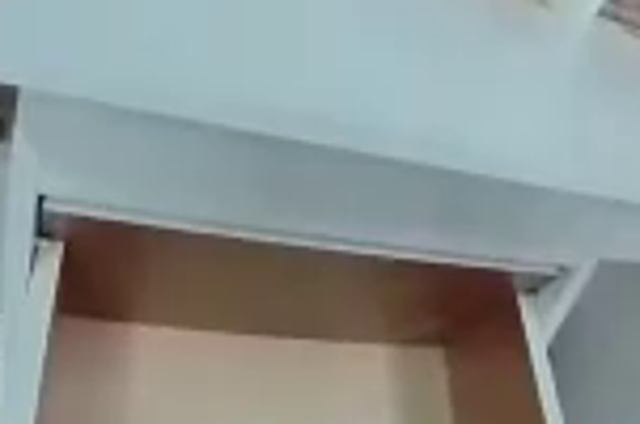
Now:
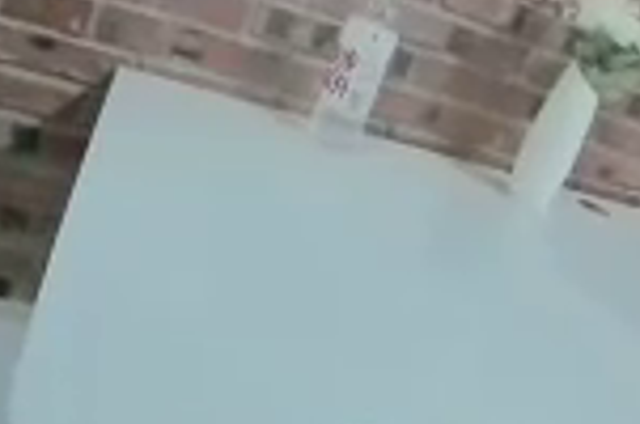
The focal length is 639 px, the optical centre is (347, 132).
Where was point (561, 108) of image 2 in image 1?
out of view
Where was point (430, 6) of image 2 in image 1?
out of view
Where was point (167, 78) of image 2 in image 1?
out of view
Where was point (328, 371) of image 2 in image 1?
[369, 67]
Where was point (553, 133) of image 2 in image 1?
out of view
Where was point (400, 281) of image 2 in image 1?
[444, 30]
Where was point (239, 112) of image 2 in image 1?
out of view
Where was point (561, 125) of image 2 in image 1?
out of view
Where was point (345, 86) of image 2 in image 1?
out of view
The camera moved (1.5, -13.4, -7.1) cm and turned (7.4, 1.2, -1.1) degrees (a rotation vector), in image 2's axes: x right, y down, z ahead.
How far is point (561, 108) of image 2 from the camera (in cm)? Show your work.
Same point in image 1: out of view, so can't triangulate
Depth by eye: about 80.2 cm
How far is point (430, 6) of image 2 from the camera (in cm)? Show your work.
Same point in image 1: out of view, so can't triangulate
Depth by eye: about 85.4 cm
